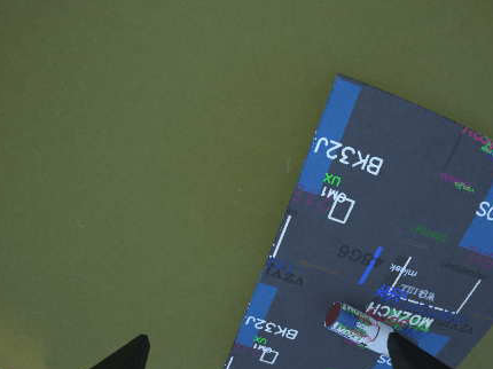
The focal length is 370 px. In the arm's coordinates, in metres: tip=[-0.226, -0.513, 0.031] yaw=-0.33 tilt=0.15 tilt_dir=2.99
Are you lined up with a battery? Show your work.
Battery: pixel (360, 328)
Where the gripper would land: (283, 265)
Gap right in the image ≈ 0.037 m
Gap up in the image ≈ -0.024 m
Image right, in the arm's axes = (cos(yaw), sin(yaw)) = (cos(-0.33), sin(-0.33)) = (0.946, -0.324)
Image up, in the arm's axes = (-sin(yaw), cos(yaw)) = (0.324, 0.946)
Move = gap right · image right + gap up · image up = 0.037 · (0.946, -0.324) + (-0.024) · (0.324, 0.946) = (0.027, -0.035) m
Target = tip + move = (-0.226, -0.513) + (0.027, -0.035) = (-0.199, -0.548) m
Distance to move = √(0.027² + (-0.035)²) = 0.044 m
Lined up (within 0.02 m)? 0.044 ≥ 0.02, so no
